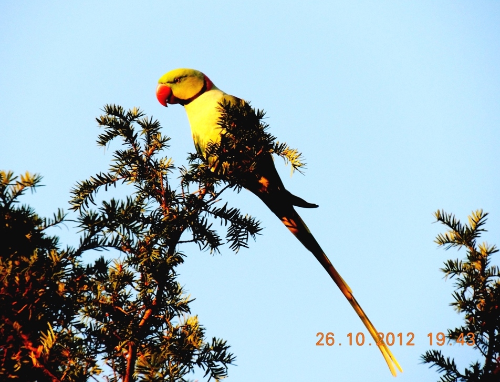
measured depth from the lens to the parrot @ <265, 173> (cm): 69.4
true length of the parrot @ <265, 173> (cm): 38.0
